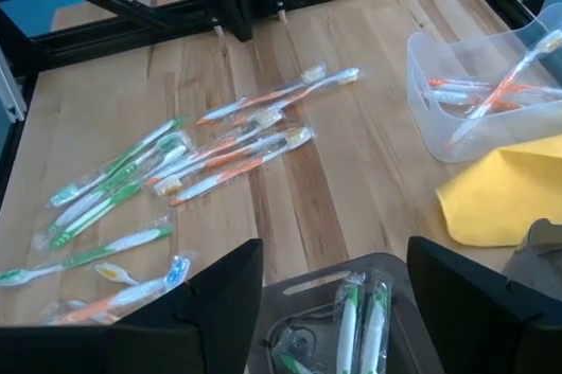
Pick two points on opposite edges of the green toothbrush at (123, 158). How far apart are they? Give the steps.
Physical size ≈ 18.9 cm
Edges: (49, 206), (181, 121)
Size in the image = √((181 - 49)² + (206 - 121)²) = 157 px
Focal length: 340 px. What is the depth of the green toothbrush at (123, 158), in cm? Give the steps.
Distance from the camera = focal length · physical size / size in the image = 340 · 18.9 / 157 = 40.9 cm
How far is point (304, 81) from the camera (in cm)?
48.4
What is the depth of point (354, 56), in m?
0.50
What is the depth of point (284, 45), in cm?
53.1
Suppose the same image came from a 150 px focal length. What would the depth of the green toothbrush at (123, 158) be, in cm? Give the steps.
Distance from the camera = focal length · physical size / size in the image = 150 · 18.9 / 157 = 18.1 cm
